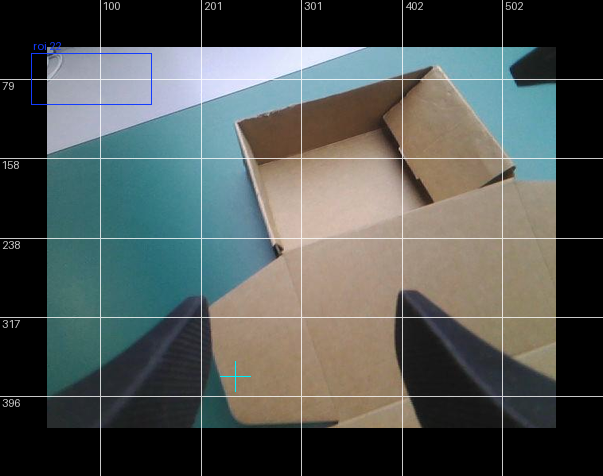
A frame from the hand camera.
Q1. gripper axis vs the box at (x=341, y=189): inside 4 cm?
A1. nope

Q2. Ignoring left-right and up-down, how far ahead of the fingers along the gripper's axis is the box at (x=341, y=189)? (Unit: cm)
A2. About 39.0 cm, forward only.

